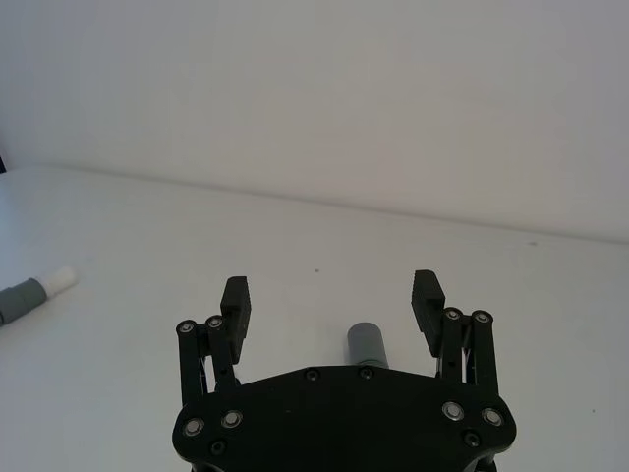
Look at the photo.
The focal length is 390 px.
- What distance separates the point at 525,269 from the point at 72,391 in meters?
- roughly 0.424 meters
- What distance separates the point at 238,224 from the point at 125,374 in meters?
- roughly 0.218 meters
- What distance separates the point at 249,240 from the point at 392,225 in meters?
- roughly 0.170 meters
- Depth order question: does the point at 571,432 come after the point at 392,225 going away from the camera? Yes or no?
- no
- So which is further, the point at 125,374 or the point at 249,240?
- the point at 249,240
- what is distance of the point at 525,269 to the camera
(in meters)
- roughly 0.407 meters
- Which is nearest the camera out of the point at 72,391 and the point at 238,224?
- the point at 72,391
